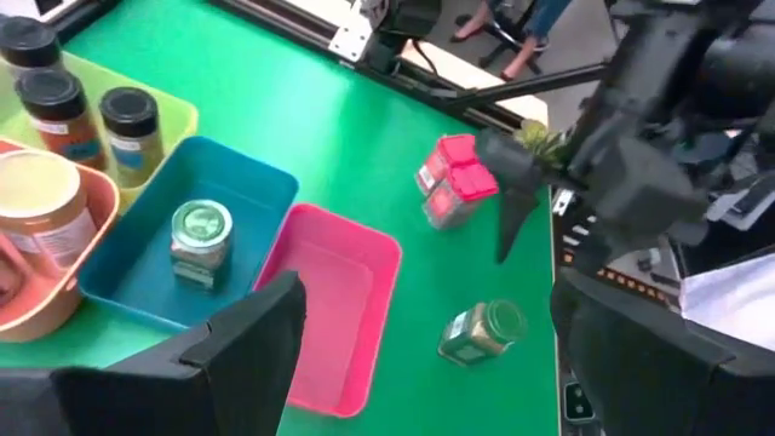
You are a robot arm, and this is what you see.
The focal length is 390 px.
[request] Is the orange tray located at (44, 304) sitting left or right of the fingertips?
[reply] left
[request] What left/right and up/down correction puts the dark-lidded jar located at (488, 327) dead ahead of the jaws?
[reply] right by 8 centimetres, then down by 17 centimetres
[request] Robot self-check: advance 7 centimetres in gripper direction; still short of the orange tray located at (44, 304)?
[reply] yes
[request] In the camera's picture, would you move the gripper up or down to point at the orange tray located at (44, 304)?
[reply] down
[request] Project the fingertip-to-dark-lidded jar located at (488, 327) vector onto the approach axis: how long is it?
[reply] 22 centimetres
